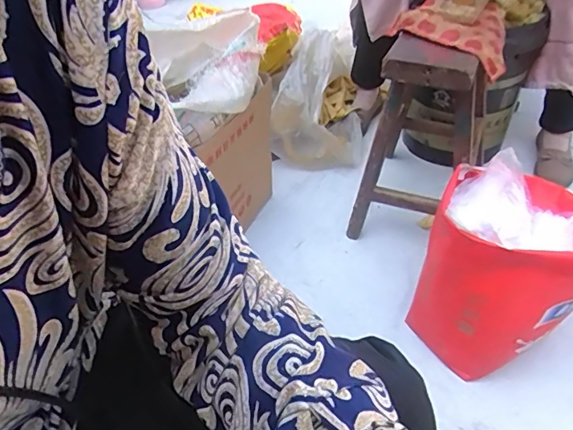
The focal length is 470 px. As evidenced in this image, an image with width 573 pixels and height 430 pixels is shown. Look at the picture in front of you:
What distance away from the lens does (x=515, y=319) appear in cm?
69.5

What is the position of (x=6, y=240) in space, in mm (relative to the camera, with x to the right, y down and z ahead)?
(-122, 11, 204)

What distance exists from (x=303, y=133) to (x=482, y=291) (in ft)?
2.04

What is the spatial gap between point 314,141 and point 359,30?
29.6 cm

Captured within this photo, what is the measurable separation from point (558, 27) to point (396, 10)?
0.34 meters

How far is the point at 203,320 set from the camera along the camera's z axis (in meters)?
0.30

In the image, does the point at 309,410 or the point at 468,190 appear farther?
the point at 468,190

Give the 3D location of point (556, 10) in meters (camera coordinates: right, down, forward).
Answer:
(0.546, -0.415, 0.955)

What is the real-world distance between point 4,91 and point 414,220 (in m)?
0.97

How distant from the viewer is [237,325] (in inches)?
11.74

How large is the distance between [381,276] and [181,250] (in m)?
0.76

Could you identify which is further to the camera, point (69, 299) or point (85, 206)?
point (69, 299)

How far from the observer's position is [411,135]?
1244mm

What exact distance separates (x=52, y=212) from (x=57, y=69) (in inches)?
2.50

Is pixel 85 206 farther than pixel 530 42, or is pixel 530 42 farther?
pixel 530 42

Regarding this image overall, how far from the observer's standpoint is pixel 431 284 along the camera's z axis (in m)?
0.74

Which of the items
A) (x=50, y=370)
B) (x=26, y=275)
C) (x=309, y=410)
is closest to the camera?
(x=26, y=275)

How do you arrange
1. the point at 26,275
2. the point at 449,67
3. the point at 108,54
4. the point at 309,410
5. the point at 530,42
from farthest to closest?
1. the point at 530,42
2. the point at 449,67
3. the point at 309,410
4. the point at 26,275
5. the point at 108,54

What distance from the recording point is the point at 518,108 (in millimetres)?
1229

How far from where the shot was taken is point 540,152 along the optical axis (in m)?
1.18

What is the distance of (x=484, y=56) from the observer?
752mm

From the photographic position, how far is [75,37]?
7.45 inches

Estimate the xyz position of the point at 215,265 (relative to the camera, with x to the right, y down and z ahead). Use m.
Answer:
(-0.043, 0.031, 0.286)
